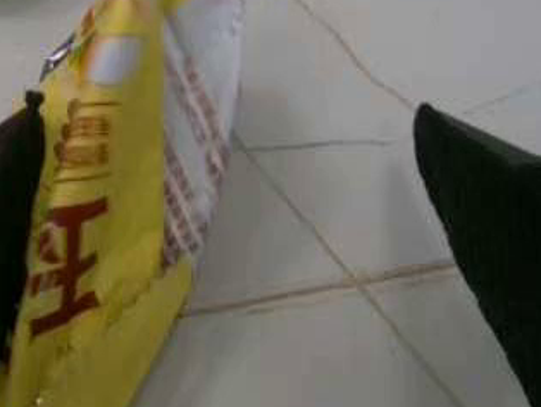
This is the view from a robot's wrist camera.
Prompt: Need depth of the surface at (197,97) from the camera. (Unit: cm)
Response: Somewhere near 12.5 cm.

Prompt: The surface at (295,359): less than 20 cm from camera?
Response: Yes.

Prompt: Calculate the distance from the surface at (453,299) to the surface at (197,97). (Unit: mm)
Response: I'd say 61 mm.

